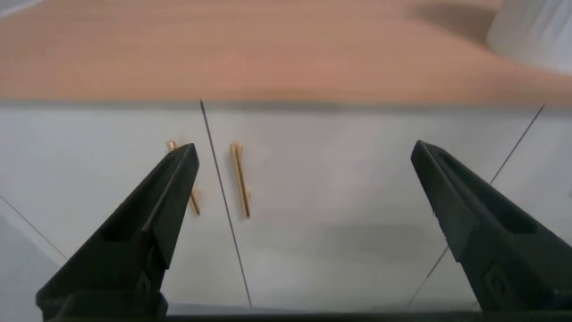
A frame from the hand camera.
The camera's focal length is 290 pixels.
(1) Is distance camera to the surface at (x=62, y=258) smaller than 90 centimetres? Answer in JSON.
Solution: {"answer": true}
(2) Tell me the distance between the camera and the surface at (x=373, y=293). I need it in cm. Answer in JSON.
Solution: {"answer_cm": 76.7}
(3) I want to know how far the surface at (x=185, y=36) is from the camera. I need it in cm. Answer in JSON.
Solution: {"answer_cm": 45.0}
(4) whether the surface at (x=432, y=261) is farther from the viewer than the surface at (x=260, y=101)
Answer in JSON.
Solution: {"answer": true}
(5) Distance, the surface at (x=185, y=36) to the surface at (x=373, y=293) in cm? Answer in JSON.
Solution: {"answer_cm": 74.6}
(6) Estimate depth: the surface at (x=314, y=119). I need it in cm. Answer in JSON.
Solution: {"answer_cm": 33.3}
(7) Along the viewing direction, how far away is the surface at (x=173, y=23) in cm? Answer in JSON.
Solution: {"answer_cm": 50.0}
(8) What's the as-the-crow-flies distance from the surface at (x=314, y=119) to the surface at (x=173, y=23) in cm? Answer in JSON.
Solution: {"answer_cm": 34.3}
